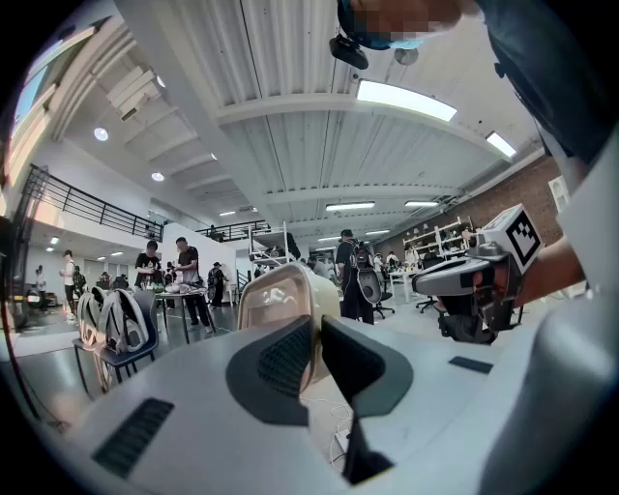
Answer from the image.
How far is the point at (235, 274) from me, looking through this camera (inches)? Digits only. 186.9
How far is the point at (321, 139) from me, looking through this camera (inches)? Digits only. 69.0
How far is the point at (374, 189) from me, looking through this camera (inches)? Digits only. 119.7
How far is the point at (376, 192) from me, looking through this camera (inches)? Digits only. 119.8
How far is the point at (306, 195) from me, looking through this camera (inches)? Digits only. 117.0
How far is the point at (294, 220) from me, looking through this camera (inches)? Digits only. 172.2
